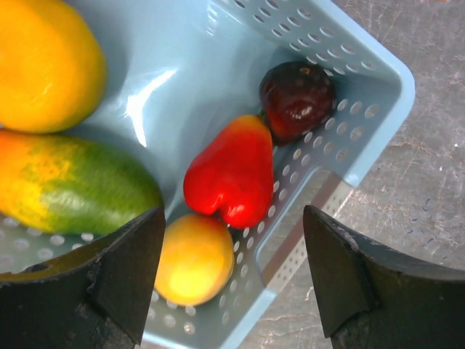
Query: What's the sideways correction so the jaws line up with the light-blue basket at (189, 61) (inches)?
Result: Should be 1.2 inches to the left.
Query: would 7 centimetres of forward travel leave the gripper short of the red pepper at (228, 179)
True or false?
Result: False
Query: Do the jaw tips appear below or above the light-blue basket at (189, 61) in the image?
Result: In the image, the jaw tips are below the light-blue basket at (189, 61).
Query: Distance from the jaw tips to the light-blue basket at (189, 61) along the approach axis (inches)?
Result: Looks like 4.4 inches.
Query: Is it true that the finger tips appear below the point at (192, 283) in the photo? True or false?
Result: False.
